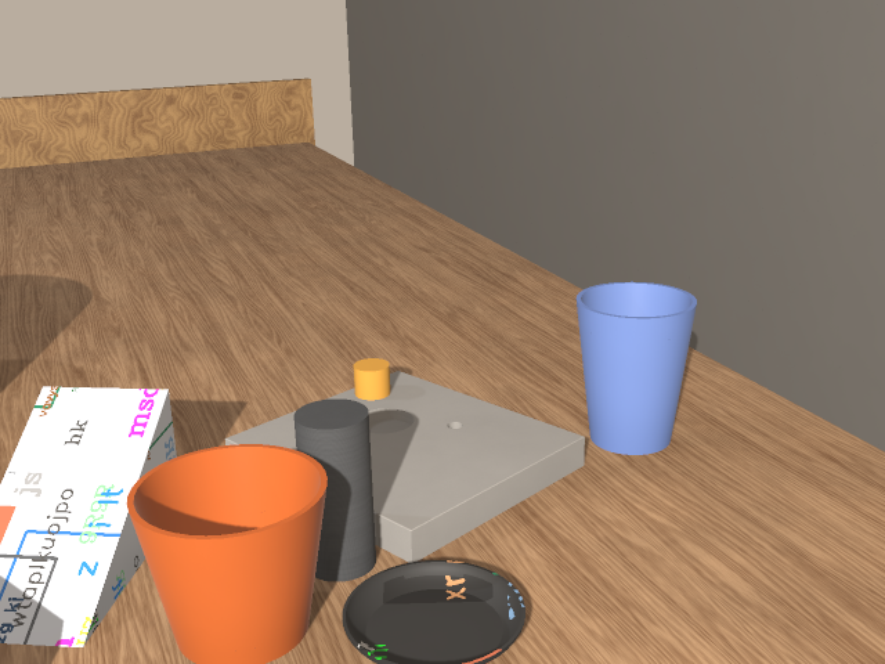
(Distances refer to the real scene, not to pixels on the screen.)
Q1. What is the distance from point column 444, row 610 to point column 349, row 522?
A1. About 7 centimeters.

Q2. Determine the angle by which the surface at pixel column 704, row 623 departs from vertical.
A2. About 90 deg.

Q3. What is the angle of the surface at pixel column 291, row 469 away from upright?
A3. About 11 deg.

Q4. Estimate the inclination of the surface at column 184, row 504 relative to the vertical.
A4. About 11 deg.

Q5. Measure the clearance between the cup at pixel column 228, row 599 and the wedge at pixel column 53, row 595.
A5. About 4 centimeters.

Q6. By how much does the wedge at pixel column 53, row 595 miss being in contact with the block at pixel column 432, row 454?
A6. About 5 centimeters.

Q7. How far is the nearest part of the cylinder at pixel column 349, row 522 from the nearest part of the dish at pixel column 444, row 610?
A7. About 2 centimeters.

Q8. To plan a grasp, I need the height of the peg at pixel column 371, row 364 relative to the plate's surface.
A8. About 2 centimeters.

